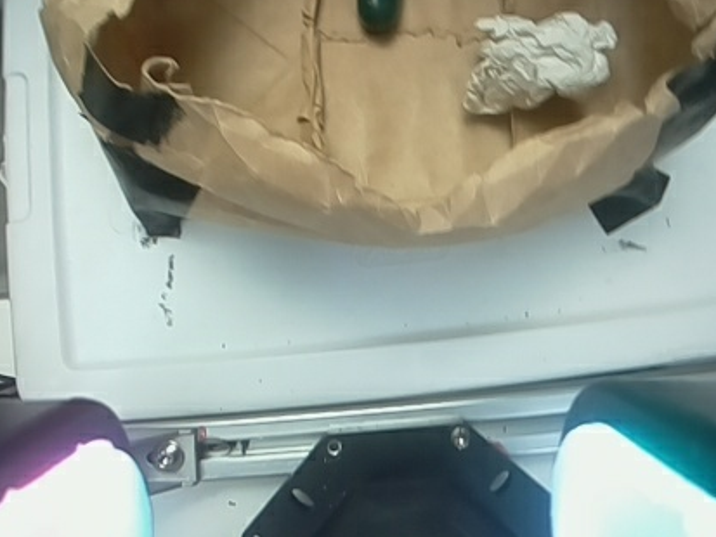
Q: What's the depth of the spot at [70, 144] in this frame in centimetres? Reply in plain English.
A: The depth of the spot at [70, 144] is 28.6 centimeters.
Q: Where along the depth axis is the white desk located at [410, 293], counting from the camera in centimetres? Reply in plain English.
A: Judging by eye, the white desk located at [410, 293] is 28.4 centimeters from the camera.
Q: In terms of depth, which comes first from the camera: the spot at [266, 364] or the white paper located at [541, 59]? Reply in plain English.
A: Measured from the camera, the closer of the spot at [266, 364] and the white paper located at [541, 59] is the white paper located at [541, 59].
Q: Checking: how far is the spot at [318, 99] from my camera right now in centimetres? Reply in plain English.
A: The camera's distance to the spot at [318, 99] comes out to 28.5 centimeters.
Q: Depth comparison between the spot at [189, 108] and the spot at [75, 167]: which is farther? Reply in plain English.
A: Comparing the spot at [189, 108] with the spot at [75, 167], the object at greater depth is the spot at [75, 167].
Q: Estimate the distance between the camera and the spot at [470, 258]. Measure in centimetres. Reply in plain English.
A: In this image, the depth of the spot at [470, 258] is roughly 28.5 centimeters.
